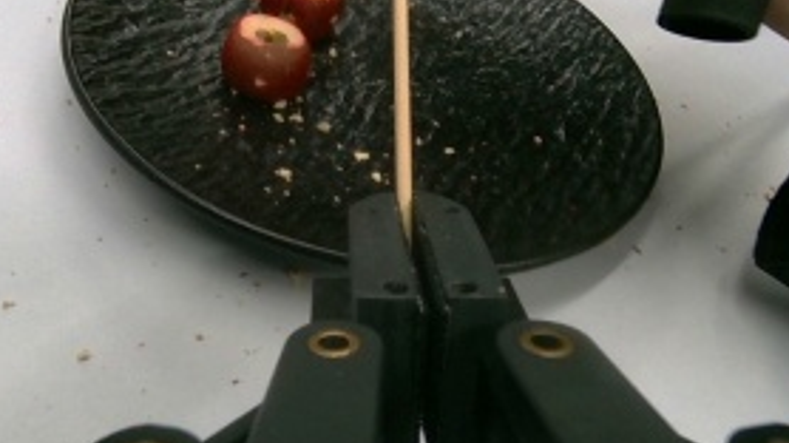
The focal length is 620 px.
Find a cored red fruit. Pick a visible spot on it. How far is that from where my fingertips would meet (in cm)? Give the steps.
Where the fingertips would meet: at (393, 251), depth ≈ 11.4 cm
Cored red fruit: at (268, 49), depth ≈ 19.2 cm
Ahead = object depth - fingertip depth = 19.2 - 11.4 = 7.8 cm
Right of the fingertips ≈ -3.2 cm
Down from the fingertips ≈ -5.7 cm
Distance = √(ahead² + right² + down²) = √(7.8² + (-3.2)² + (-5.7)²) = 10.2 cm
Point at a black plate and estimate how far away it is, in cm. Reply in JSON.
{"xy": [537, 129], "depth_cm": 21.9}
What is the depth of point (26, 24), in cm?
22.2
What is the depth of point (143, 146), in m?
0.162
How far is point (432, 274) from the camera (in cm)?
8.4
